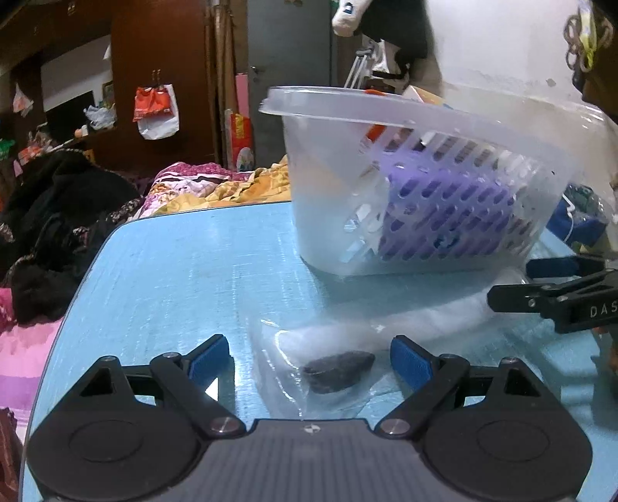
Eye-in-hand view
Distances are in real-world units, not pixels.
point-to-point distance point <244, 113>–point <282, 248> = 2511mm
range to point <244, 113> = 2248mm
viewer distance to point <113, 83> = 1478mm
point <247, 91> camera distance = 2123mm
